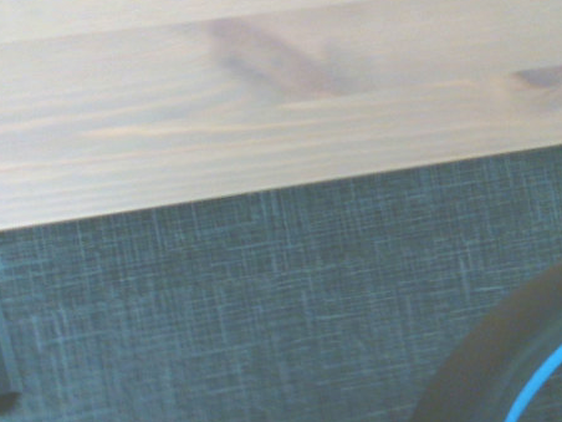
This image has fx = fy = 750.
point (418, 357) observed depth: 1.27m
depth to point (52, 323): 1.16m
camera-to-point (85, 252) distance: 1.17m
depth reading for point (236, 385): 1.22m
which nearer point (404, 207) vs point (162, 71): point (162, 71)
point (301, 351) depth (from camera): 1.24m
